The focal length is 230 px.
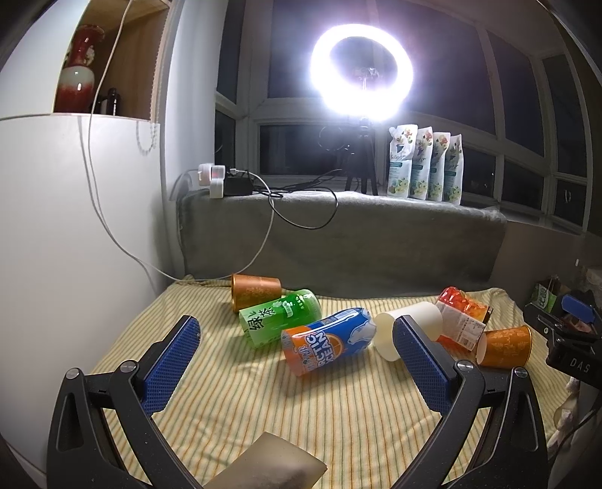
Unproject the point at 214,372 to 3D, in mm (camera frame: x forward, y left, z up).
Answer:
(268, 112, -165)

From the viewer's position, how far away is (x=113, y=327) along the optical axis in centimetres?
32.4

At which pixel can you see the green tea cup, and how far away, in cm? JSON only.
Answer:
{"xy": [277, 316], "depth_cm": 31.9}

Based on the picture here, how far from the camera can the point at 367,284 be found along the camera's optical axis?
1.659ft

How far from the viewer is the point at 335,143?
113.8cm

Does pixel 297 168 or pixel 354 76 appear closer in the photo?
pixel 354 76

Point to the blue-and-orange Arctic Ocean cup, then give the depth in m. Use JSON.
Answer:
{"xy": [327, 338], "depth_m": 0.270}

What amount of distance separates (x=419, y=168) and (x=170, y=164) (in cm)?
68.6

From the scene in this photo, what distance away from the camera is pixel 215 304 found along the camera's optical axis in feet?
1.380

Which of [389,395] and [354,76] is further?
[354,76]

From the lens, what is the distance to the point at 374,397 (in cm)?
23.2

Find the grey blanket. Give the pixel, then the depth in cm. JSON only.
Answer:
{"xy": [338, 240], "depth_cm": 48.0}

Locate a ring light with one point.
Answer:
(361, 70)

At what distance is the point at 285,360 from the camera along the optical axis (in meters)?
0.301

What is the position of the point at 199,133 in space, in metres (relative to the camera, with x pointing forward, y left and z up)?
(0.612, 0.303, 0.363)

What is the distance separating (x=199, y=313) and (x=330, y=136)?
108.9 centimetres

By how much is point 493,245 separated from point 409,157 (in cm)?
34.0

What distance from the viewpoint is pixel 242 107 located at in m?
1.019

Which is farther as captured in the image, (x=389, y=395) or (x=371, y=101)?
(x=371, y=101)

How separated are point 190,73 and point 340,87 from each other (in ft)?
1.421

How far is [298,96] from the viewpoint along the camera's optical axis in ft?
3.383
